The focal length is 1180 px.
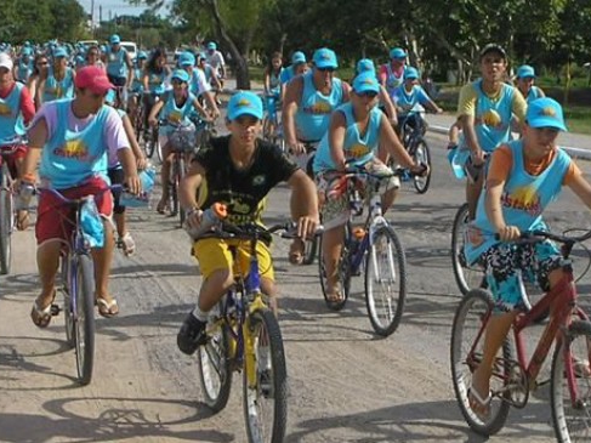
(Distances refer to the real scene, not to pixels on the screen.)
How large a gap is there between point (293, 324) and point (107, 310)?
5.17ft

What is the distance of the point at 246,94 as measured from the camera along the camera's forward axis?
663 centimetres

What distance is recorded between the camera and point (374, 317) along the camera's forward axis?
873 centimetres

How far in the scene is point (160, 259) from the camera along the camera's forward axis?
38.6ft

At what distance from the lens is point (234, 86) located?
59.0m

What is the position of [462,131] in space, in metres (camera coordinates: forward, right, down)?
(10.06, 1.43, -0.77)

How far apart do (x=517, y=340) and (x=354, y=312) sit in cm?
352

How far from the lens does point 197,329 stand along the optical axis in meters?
6.62

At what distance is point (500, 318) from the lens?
592 cm

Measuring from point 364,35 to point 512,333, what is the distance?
126ft

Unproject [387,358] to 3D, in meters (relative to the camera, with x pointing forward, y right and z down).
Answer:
(7.96, 0.62, 0.93)

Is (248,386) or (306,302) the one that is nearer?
(248,386)

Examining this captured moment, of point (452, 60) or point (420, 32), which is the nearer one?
point (420, 32)

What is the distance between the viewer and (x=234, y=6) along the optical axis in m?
62.7

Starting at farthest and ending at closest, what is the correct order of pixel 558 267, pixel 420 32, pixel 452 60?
1. pixel 452 60
2. pixel 420 32
3. pixel 558 267

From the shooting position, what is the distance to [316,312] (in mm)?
9362

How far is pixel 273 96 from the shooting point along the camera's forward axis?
2347cm

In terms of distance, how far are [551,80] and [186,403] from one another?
61837 millimetres

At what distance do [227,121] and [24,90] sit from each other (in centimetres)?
553

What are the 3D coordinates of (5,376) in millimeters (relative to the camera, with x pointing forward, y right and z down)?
(7621, -1882, 1008)

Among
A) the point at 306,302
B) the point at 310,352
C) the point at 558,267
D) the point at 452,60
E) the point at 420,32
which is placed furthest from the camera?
the point at 452,60

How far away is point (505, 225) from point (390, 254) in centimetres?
271

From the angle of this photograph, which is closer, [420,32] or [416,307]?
[416,307]
